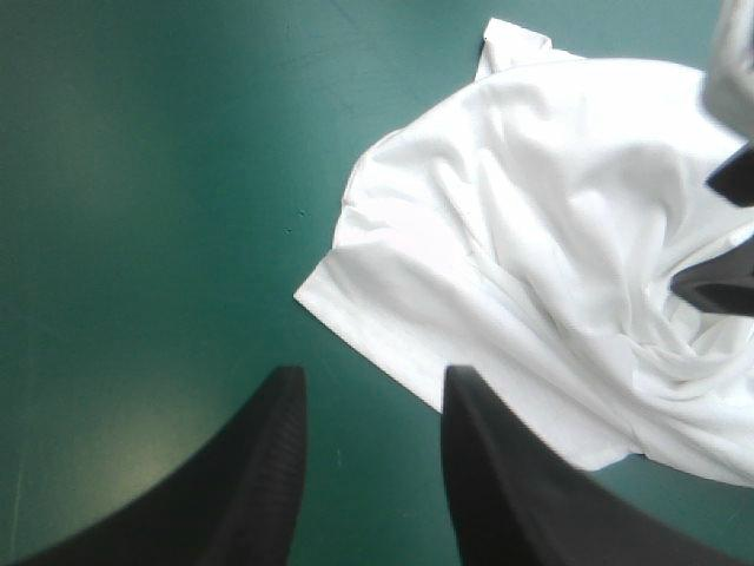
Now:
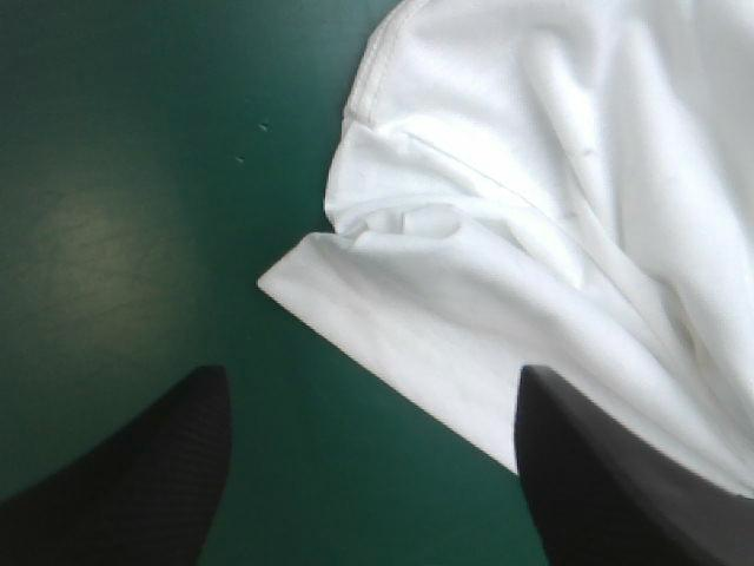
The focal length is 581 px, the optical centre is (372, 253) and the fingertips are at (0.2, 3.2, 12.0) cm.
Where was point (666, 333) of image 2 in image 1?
[533, 313]
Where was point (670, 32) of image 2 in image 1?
[504, 153]
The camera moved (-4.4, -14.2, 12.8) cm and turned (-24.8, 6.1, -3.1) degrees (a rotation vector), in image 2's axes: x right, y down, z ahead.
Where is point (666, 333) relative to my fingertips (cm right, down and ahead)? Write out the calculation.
In image 1: (533, 313)
Lens distortion: small
Corrected for the turn = (533, 313) rotated by (24.8, -6.1, 3.1) degrees = (477, 63)
Parallax in y = 63 − 333 = -270 px
Pixels from centre = 63 − 253 = -190 px
Depth = (focal length × move down − pixels from centre × move ahead) / parallax = (581 × (-14.2) − (-190) × 12.8) / (-270) = (-8250.2 − (-2432)) / (-270) = -5818.2 / (-270) = 21.5 cm
Right of the camera = (x − centre x) × depth / focal length = (666 − 372) × 21.5 / 581 = 10.9 cm
Down from the camera = (y − centre y) × depth / focal length = (333 − 253) × 21.5 / 581 = 3.0 cm
Offset = (right, down, depth) − fingertips = (10.9, 3.0, 21.5) − (0.2, 3.2, 12.0) = (10.7, -0.2, 9.5) cm
Would the fingertips close on that exact spot? no
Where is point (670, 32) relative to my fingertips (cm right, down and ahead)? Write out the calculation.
In image 1: (504, 153)
Lens distortion: small
Corrected for the turn = (504, 153) rotated by (24.8, -6.1, 3.1) degrees = (472, -134)
Parallax in x = 472 − 670 = -198 px
Pixels from centre = 472 − 372 = 100 px
Depth = (focal length × move right − pixels from centre × move ahead) / parallax = (581 × (-4.4) − 100 × 12.8) / (-198) = (-2556.4 − 1280) / (-198) = -3836.4 / (-198) = 19.4 cm
Right of the camera ≈ 9.8 cm
Down from the camera ≈ -7.3 cm
Offset = (right, down, depth) − fingertips = (9.8, -7.3, 19.4) − (0.2, 3.2, 12.0) = (9.6, -10.5, 7.4) cm
Would the fingertips close on that exact spot? no
